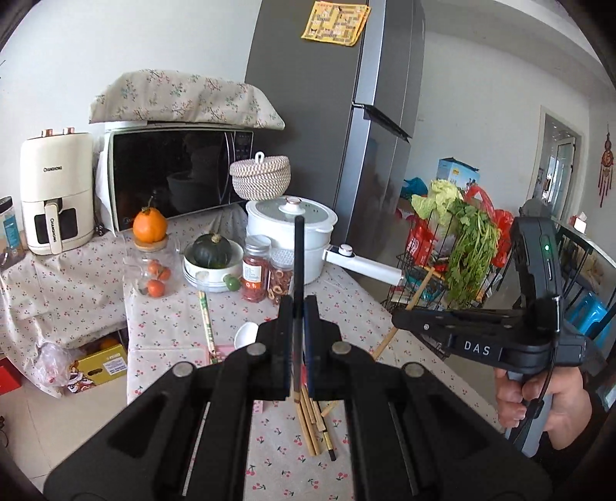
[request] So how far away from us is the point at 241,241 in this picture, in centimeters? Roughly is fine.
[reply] 81 centimeters
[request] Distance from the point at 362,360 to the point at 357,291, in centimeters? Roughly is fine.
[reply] 59 centimeters
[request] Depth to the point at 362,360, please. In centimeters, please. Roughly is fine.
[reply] 7 centimeters
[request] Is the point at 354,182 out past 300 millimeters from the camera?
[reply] yes
